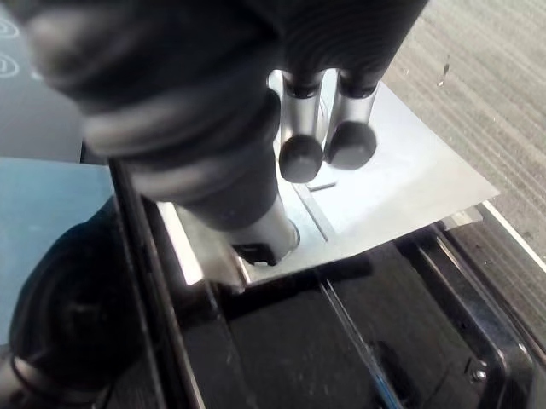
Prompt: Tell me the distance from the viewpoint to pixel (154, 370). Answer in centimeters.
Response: ~9.1 cm.

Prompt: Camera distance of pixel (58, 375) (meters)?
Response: ~0.071 m.

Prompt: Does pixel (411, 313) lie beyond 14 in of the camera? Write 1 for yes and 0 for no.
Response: 0

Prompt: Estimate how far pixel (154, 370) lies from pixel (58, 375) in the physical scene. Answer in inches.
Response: ~1.1 in.

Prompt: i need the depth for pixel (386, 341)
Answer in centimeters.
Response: ~14.4 cm.

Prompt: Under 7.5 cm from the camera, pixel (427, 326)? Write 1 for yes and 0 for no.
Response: 0

